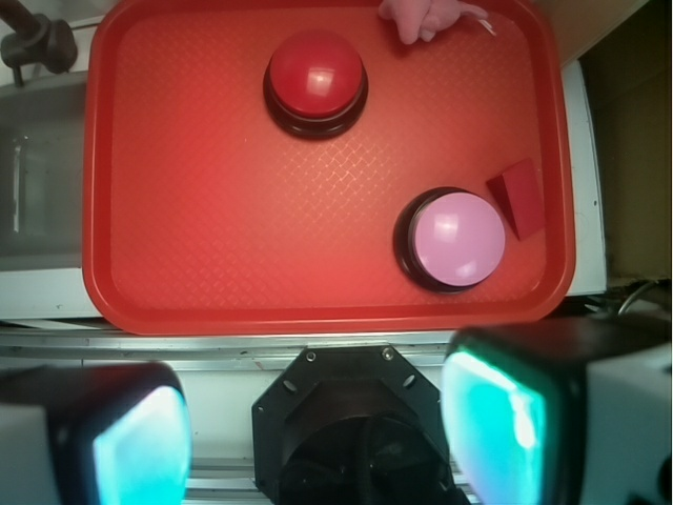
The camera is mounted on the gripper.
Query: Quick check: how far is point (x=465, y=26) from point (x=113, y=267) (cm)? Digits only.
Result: 39.5
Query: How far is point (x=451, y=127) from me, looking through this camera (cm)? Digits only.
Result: 31.0
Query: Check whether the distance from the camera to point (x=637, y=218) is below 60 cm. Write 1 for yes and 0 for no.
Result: 1
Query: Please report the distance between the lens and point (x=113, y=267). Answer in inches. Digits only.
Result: 11.8
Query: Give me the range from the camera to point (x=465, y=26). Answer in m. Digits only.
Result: 0.315
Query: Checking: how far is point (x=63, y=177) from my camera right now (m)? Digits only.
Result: 0.302
